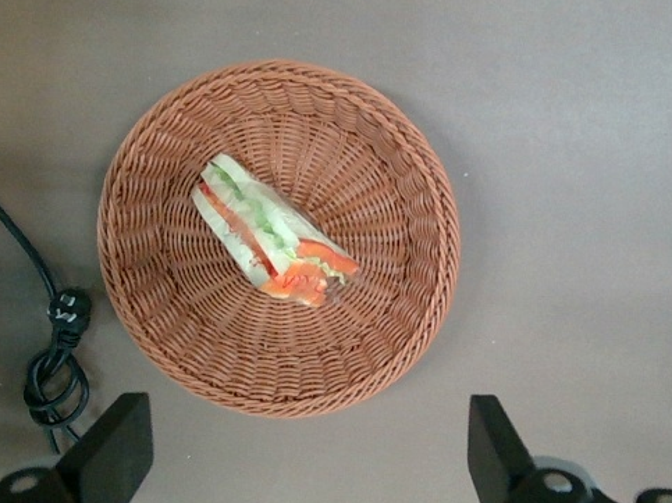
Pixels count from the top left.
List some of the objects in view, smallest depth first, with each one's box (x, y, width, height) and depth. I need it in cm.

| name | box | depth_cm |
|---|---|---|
| wrapped sandwich | [192, 154, 167, 153] | 38.0 |
| brown wicker basket | [99, 61, 360, 356] | 45.8 |

